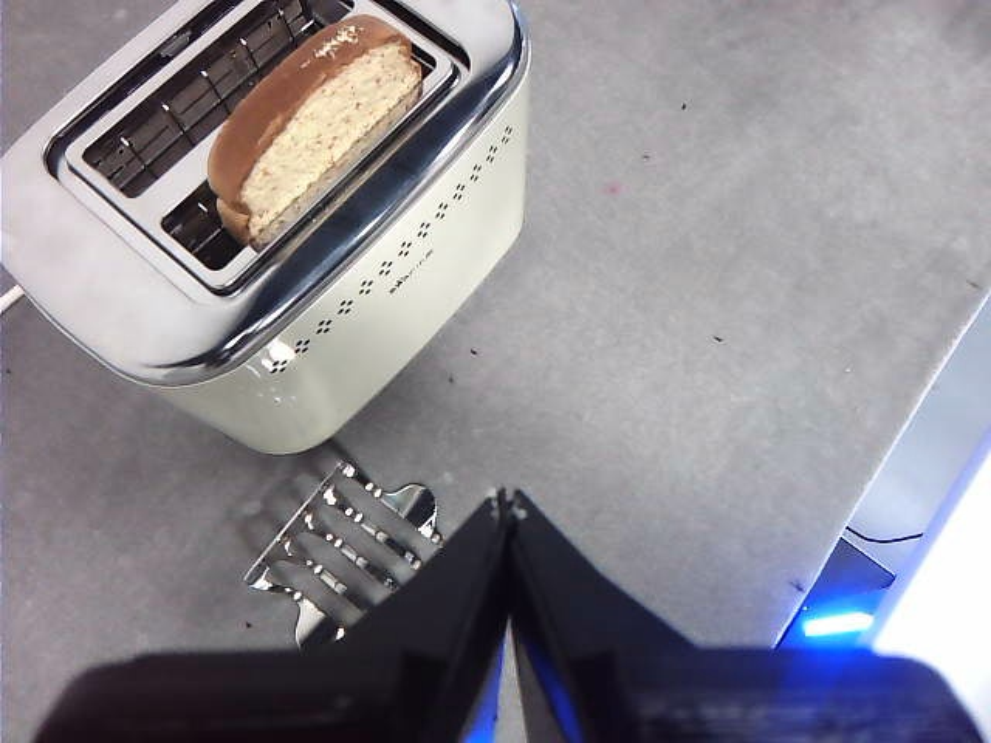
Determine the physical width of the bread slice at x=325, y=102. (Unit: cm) 4.9 centimetres
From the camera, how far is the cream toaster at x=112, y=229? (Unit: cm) 30.4 centimetres
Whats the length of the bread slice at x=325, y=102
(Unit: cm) 10.0 centimetres
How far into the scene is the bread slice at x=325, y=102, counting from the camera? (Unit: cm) 27.1 centimetres
